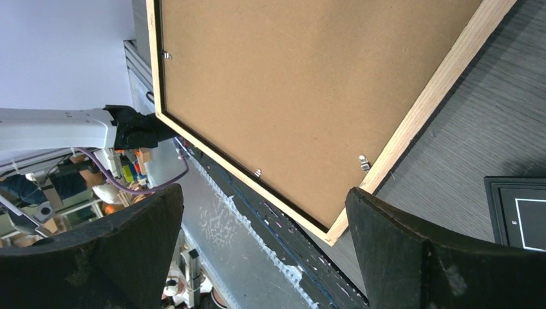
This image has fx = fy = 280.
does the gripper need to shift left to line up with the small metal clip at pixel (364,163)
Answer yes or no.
No
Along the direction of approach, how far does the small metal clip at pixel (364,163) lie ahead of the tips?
About 0.087 metres
